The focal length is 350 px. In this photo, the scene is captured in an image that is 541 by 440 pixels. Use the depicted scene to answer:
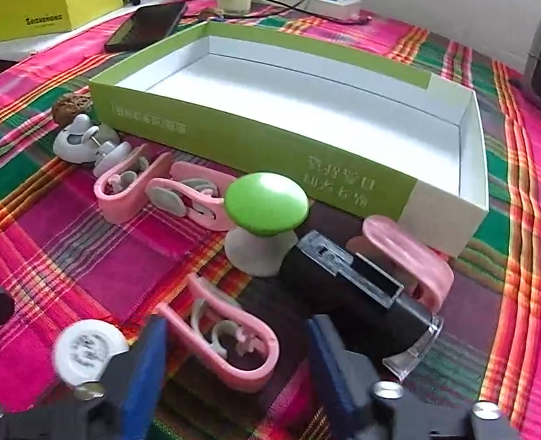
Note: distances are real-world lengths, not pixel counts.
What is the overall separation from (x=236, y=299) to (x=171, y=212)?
2.22 inches

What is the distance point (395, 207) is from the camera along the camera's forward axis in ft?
0.512

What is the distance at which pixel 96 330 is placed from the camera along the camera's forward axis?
0.104 metres

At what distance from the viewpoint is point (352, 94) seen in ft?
0.854

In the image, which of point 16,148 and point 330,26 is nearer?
point 16,148

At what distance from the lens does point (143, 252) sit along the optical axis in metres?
0.150

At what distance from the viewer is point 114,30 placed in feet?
1.254

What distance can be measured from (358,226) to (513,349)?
3.97 inches

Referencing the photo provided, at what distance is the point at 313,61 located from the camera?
10.59 inches

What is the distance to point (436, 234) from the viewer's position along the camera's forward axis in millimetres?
154

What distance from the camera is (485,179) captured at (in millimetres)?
148

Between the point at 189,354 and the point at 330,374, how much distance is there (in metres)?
0.059

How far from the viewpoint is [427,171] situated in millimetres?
201

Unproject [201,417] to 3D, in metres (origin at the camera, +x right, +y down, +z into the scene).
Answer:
(-0.022, 0.068, 0.104)

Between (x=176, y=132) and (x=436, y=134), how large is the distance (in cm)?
18.4

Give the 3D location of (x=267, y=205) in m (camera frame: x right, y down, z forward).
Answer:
(-0.001, -0.005, 0.134)

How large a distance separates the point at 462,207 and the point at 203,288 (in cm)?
11.6

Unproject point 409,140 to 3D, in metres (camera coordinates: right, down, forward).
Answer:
(0.097, -0.055, 0.223)

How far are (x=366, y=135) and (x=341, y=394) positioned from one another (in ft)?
0.599

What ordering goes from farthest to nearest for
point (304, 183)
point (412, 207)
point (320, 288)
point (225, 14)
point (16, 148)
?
point (225, 14), point (16, 148), point (304, 183), point (412, 207), point (320, 288)

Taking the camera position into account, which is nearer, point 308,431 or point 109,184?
point 308,431

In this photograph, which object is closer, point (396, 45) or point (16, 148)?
point (16, 148)

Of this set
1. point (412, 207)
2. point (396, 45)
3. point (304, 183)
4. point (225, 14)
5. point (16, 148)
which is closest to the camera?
point (412, 207)
